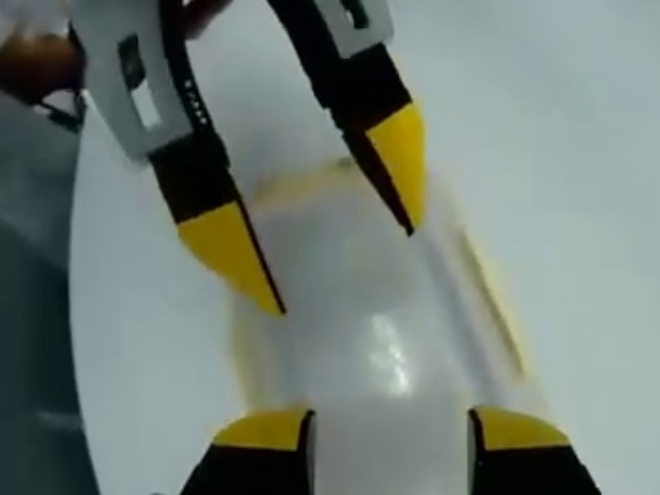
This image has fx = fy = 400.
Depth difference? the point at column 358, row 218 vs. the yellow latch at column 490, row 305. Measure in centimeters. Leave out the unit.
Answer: 3.6
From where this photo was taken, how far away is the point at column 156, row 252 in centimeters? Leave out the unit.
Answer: 27.3
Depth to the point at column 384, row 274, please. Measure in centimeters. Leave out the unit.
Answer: 24.2
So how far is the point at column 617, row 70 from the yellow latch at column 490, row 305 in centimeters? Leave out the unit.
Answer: 27.9
